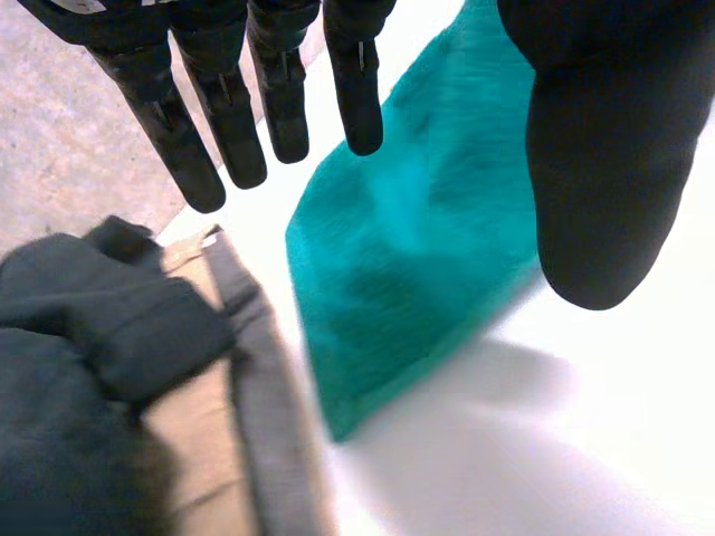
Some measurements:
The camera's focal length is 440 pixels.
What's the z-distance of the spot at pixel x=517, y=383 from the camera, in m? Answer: 0.149 metres
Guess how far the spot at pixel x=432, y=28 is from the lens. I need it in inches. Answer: 17.1 inches
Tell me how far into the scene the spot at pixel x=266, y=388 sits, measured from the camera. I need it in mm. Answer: 211 millimetres
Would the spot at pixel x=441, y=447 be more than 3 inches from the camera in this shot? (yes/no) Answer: Yes
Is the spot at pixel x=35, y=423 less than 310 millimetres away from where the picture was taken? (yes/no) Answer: Yes
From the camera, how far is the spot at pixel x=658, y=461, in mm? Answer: 116 millimetres
